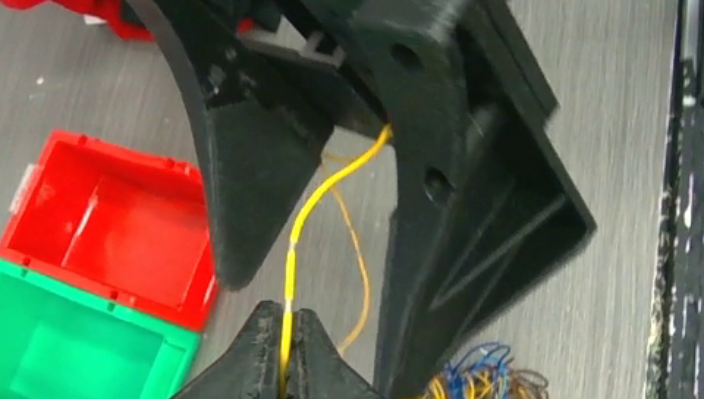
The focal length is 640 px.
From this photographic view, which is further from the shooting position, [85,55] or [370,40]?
[85,55]

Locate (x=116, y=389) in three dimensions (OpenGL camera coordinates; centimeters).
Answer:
(-20.6, -16.6, -52.8)

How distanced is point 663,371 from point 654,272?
0.07 metres

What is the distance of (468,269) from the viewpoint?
17.5cm

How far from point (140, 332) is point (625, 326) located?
1.295 feet

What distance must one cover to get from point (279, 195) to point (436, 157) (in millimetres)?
116

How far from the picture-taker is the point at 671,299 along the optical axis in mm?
489

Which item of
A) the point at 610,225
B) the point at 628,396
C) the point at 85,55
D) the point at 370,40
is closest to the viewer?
the point at 370,40

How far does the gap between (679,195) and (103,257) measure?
19.24 inches

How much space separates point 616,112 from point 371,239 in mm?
224

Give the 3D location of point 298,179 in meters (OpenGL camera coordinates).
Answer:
(-0.022, 0.008, -0.255)

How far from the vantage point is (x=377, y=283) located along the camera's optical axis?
52.6 cm

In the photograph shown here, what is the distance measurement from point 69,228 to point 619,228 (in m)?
0.47

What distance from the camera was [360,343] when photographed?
1.679 ft

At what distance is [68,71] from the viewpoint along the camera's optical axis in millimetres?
648

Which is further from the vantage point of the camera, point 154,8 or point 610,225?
point 610,225

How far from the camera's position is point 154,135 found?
1.987ft

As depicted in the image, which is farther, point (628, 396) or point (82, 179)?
point (82, 179)

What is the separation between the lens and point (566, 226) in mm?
185

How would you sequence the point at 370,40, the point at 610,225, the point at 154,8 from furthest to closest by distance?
the point at 610,225, the point at 154,8, the point at 370,40

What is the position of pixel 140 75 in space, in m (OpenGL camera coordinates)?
(-0.215, 0.125, -0.631)

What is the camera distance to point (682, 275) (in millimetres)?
492

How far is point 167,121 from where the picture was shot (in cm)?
60.9
